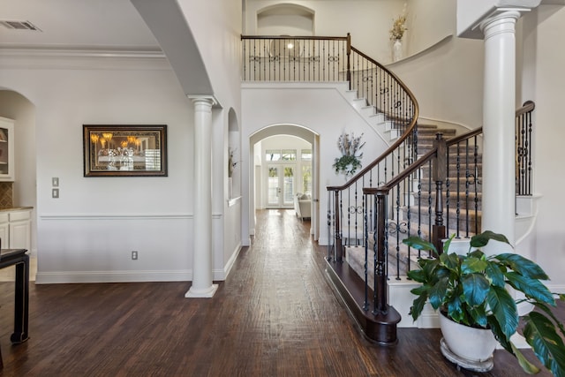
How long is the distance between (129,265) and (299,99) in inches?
168

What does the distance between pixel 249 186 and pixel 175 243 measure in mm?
2509

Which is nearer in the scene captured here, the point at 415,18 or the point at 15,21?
the point at 15,21

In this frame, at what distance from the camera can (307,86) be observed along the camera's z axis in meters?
5.60

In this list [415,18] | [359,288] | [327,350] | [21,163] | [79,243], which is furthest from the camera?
[415,18]

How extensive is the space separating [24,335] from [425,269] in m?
3.20

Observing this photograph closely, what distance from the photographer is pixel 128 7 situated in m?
2.62

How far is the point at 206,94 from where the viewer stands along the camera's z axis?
9.86ft

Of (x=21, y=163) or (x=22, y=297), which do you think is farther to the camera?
(x=21, y=163)

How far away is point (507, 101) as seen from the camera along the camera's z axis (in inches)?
76.5

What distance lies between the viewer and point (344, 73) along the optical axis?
6969 mm

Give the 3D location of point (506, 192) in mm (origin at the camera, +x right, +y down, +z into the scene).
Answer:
(1630, 32, 1962)

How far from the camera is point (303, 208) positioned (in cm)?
915

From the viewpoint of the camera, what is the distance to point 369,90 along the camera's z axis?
6785 millimetres

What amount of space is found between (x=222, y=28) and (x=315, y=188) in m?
3.67

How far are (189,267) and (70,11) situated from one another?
311 centimetres

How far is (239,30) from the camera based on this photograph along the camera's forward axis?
17.2ft

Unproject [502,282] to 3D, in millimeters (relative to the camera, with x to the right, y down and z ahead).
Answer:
(1282, 545, 1567)

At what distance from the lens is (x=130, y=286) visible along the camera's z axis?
3.41 meters

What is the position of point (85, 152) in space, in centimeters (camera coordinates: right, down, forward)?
(-256, -47, 349)

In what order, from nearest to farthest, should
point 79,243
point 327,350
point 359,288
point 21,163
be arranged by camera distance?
1. point 327,350
2. point 359,288
3. point 79,243
4. point 21,163

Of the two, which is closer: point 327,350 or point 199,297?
point 327,350

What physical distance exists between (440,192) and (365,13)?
265 inches
